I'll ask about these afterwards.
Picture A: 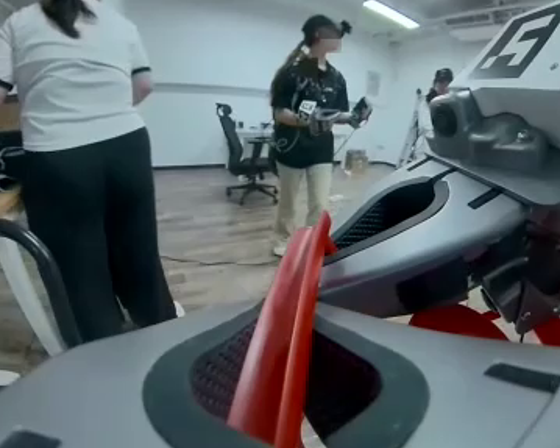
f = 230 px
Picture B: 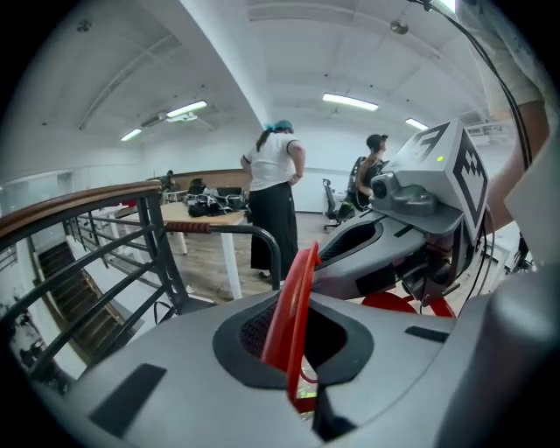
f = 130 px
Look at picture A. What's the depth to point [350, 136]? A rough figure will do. 525 centimetres
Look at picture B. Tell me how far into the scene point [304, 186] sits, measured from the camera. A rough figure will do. 435 centimetres
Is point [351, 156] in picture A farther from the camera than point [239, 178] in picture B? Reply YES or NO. YES
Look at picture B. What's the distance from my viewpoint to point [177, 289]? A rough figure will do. 68 centimetres
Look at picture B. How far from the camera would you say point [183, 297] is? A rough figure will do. 46 centimetres
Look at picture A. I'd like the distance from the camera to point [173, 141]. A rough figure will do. 385 centimetres
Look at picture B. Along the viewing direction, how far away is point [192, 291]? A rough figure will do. 109 centimetres
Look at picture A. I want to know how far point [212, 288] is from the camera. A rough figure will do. 144 centimetres
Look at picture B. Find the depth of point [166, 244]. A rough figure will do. 63 centimetres
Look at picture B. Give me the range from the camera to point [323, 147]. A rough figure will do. 384 centimetres
